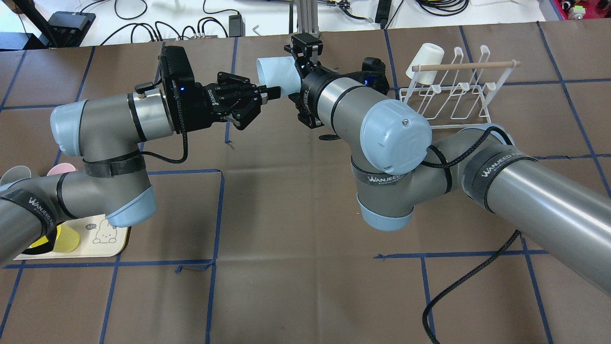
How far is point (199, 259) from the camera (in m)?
0.801
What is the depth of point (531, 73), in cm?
97.2
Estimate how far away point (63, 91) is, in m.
1.044
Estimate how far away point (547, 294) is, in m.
0.727
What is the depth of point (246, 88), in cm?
56.0
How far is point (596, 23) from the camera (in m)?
1.036
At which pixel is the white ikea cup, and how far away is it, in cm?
(429, 54), 81.9 cm
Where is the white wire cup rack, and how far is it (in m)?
(462, 95), 0.950 m
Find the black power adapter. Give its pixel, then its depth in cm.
(236, 25), 120.9 cm
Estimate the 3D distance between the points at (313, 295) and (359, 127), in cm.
50.1
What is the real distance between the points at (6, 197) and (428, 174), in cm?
56.1
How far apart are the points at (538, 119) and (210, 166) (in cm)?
90.0
